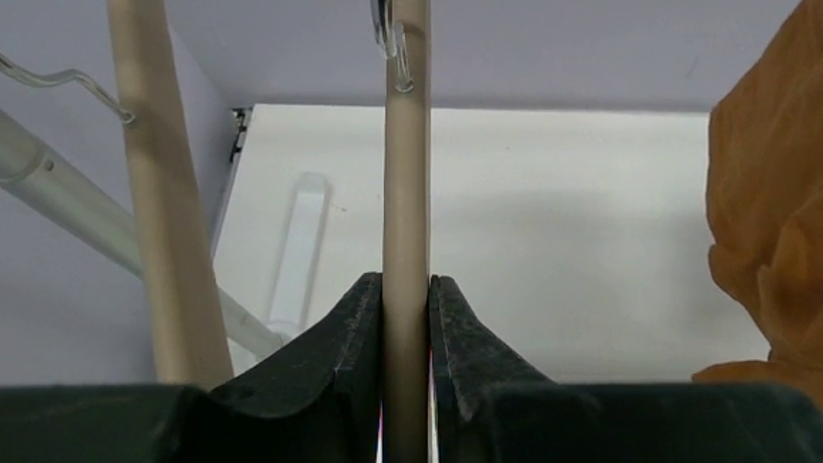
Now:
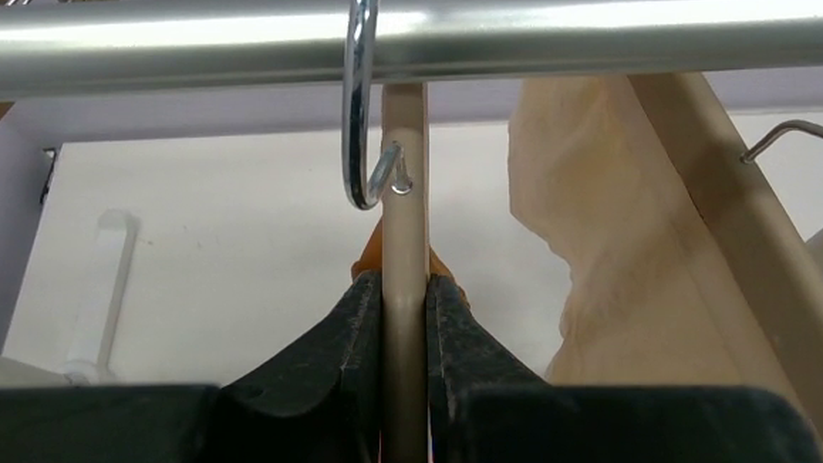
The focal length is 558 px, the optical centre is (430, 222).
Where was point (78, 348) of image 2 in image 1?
[280, 309]
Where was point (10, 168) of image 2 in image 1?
[208, 126]
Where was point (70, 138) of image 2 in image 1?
[262, 99]
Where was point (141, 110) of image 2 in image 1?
[340, 75]
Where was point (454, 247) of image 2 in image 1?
[665, 239]
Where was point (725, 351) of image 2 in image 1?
out of view
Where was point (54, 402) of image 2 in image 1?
on the gripper
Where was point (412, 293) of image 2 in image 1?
moved
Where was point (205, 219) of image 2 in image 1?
hidden
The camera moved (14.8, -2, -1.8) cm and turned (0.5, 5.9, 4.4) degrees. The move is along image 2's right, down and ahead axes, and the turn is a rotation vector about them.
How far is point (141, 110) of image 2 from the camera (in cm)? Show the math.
Match in image 1: (340, 75)
Lens distortion: small
Without the rotation = (340, 75) rotated by (-0.5, -5.9, -4.4) degrees = (269, 87)
Disparity in x = 269 − 141 = 128 px
Pixels from centre = 269 − 430 = -161 px
Depth = (focal length × move right − pixels from centre × move ahead) ÷ disparity = (558 × 14.8 − (-161) × (-1.8)) ÷ 128 = (8258.4 − 289.8) ÷ 128 = 7968.6 ÷ 128 = 62.3 cm
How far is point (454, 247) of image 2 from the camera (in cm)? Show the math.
Match in image 1: (665, 239)
Lens distortion: small
Without the rotation = (665, 239) rotated by (-0.5, -5.9, -4.4) degrees = (601, 228)
Disparity in x = 601 − 454 = 147 px
Pixels from centre = 601 − 430 = 171 px
Depth = (focal length × move right − pixels from centre × move ahead) ÷ disparity = (558 × 14.8 − 171 × (-1.8)) ÷ 147 = (8258.4 − (-307.8)) ÷ 147 = 8566.2 ÷ 147 = 58.3 cm
